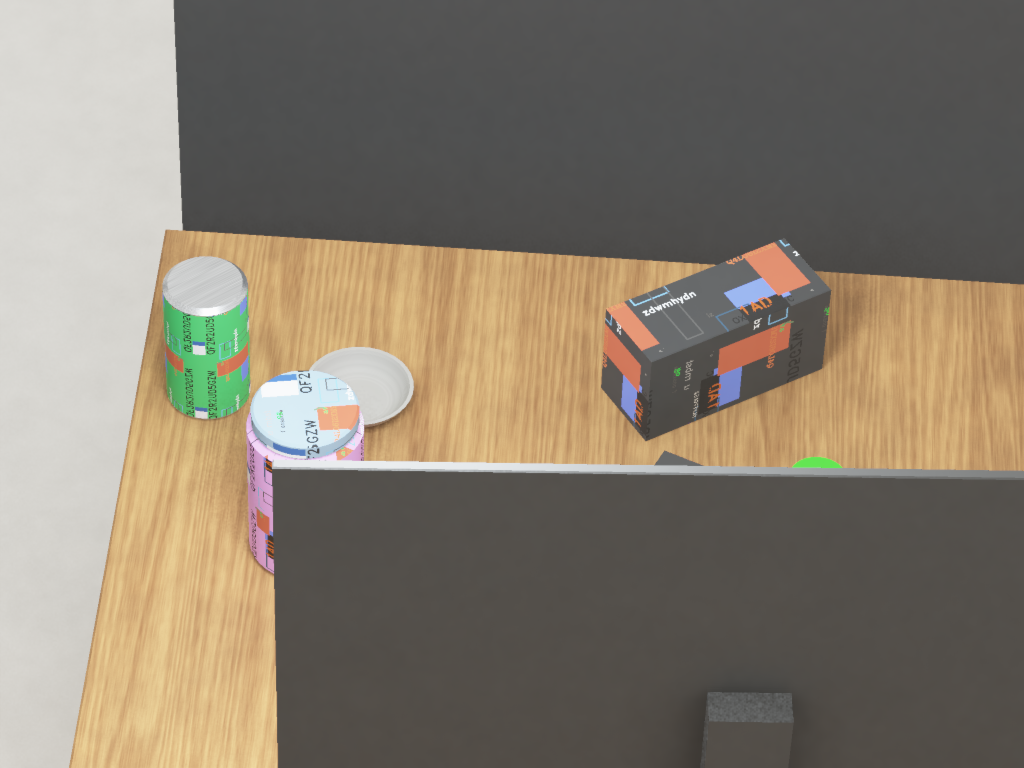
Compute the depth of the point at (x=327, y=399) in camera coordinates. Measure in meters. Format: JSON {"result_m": 3.04}
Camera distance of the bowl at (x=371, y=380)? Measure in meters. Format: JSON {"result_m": 3.26}
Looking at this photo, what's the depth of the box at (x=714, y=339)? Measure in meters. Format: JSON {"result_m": 3.19}
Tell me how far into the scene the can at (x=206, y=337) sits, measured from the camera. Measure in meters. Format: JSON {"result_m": 3.16}
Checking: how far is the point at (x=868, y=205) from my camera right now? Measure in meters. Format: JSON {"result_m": 3.54}
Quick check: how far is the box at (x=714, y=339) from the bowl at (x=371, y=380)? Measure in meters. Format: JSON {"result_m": 0.28}
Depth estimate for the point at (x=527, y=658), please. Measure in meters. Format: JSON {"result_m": 2.66}
